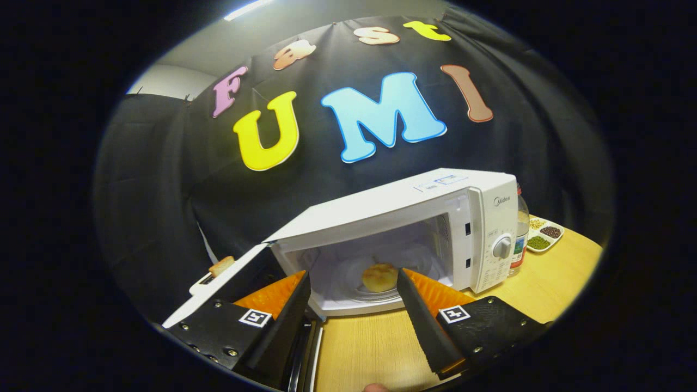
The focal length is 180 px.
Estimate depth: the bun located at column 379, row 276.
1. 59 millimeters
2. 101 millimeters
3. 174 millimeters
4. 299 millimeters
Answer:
4
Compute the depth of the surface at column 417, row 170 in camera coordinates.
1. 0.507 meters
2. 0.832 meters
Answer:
1
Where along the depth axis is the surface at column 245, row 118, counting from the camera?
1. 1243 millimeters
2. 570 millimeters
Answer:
2
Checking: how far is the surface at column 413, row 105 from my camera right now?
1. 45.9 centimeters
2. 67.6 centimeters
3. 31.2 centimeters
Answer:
1
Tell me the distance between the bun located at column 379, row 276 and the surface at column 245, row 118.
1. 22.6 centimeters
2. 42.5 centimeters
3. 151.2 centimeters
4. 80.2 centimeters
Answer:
4
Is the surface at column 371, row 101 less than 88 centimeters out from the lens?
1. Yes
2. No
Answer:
1
